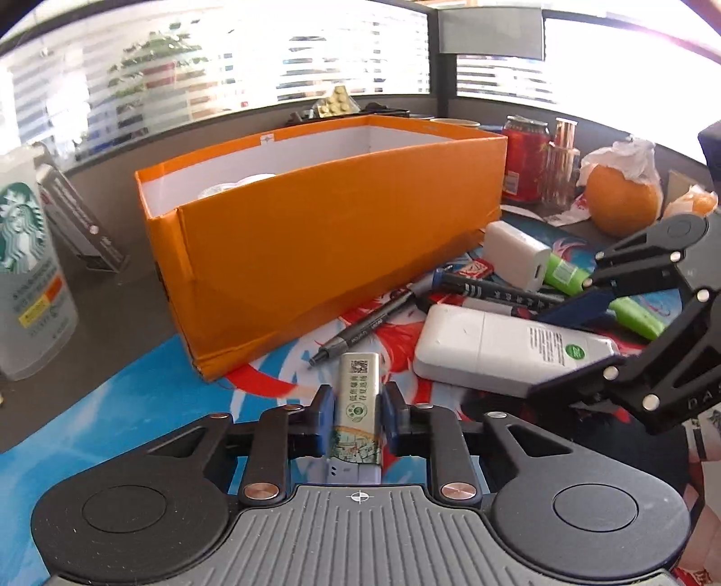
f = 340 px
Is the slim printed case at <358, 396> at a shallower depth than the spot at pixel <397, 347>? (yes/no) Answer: Yes.
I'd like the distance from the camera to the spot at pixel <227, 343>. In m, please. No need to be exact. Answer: 0.18
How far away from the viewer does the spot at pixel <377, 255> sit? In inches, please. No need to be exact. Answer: 9
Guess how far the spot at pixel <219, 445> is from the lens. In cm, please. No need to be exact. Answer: 8
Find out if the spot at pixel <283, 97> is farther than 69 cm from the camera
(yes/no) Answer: No.
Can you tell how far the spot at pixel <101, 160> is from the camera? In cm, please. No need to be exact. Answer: 29
